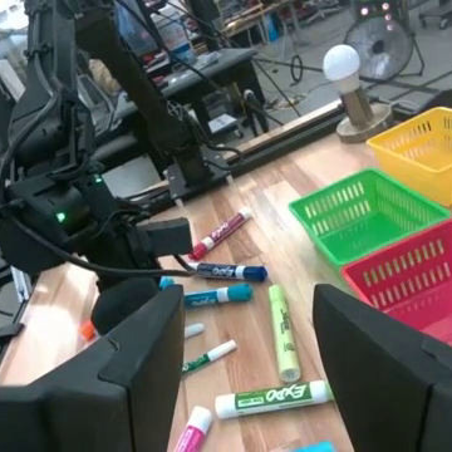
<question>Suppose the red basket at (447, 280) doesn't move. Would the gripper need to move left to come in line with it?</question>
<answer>No</answer>
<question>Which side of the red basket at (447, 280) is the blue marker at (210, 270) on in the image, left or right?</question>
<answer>Left</answer>
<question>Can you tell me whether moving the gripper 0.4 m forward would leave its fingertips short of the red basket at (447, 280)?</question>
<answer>No</answer>
